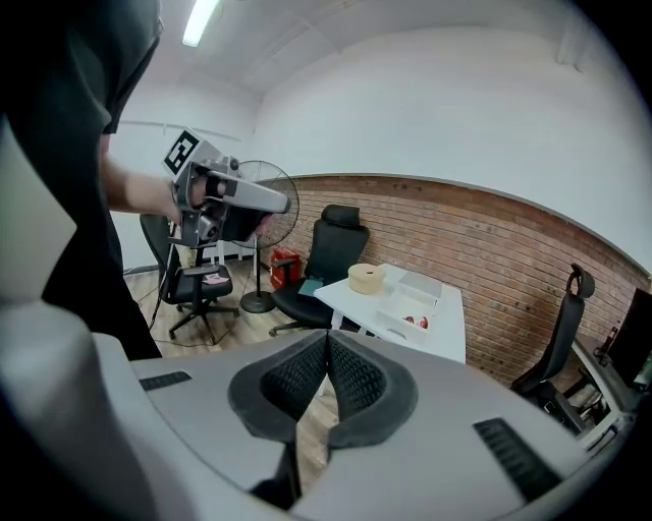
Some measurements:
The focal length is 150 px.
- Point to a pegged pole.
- Not in this picture.
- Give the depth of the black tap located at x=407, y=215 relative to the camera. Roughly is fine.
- No black tap in view.
- Could you estimate how far the box located at x=392, y=323 is from the camera? Roughly is fine.
- 45 cm.
